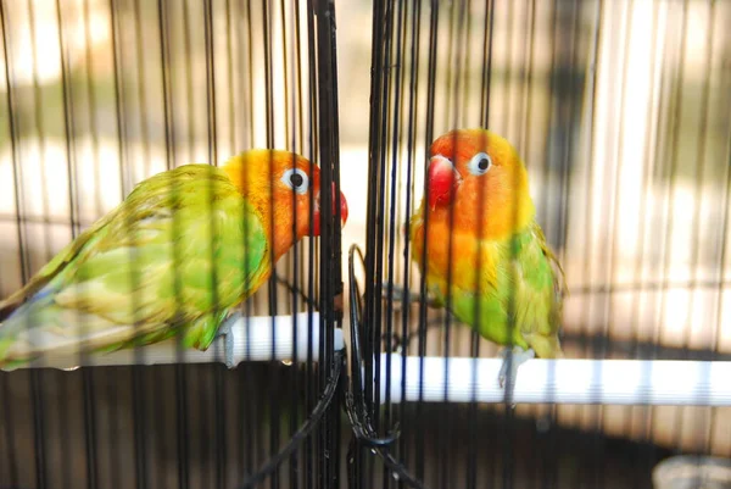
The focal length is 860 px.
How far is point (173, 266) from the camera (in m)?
0.296
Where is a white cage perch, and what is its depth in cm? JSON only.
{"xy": [239, 340], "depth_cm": 32.3}
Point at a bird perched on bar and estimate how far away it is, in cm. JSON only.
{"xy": [487, 245], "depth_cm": 32.6}
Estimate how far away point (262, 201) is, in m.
0.329
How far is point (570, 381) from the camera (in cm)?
29.2
